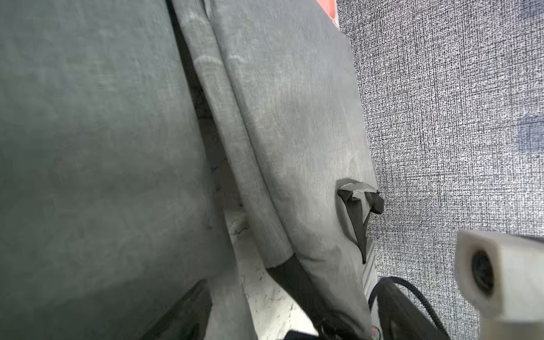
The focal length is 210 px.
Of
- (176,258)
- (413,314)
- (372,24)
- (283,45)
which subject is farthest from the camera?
(372,24)

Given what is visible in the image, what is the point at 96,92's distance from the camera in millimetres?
78

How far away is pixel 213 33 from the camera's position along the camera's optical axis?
10.7 centimetres

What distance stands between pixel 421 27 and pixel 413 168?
300 mm

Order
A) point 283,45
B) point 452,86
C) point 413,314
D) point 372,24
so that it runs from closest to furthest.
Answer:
point 413,314
point 283,45
point 452,86
point 372,24

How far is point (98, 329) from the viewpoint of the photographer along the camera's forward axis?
7.4 cm

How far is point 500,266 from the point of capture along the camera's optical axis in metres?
0.074

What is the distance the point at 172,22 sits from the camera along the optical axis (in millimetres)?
109

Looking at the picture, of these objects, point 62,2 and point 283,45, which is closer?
point 62,2

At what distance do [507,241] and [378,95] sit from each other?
0.512 metres

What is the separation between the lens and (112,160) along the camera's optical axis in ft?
0.264

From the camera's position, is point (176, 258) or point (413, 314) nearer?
point (413, 314)

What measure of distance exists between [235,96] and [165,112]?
0.033 meters

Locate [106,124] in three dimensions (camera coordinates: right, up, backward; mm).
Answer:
(-59, 15, -80)

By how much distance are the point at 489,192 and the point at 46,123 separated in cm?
64.4

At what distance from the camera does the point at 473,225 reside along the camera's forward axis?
0.441m

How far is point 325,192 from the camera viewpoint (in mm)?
166

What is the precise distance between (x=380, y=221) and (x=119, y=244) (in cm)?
60.4

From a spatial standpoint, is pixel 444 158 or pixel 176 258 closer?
pixel 176 258

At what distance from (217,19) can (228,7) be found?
0.011 metres

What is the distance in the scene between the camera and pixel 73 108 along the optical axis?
0.240 feet

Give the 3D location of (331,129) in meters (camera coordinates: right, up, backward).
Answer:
(0.063, 0.039, -0.214)

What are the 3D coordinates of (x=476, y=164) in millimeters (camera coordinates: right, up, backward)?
(446, 12, -423)
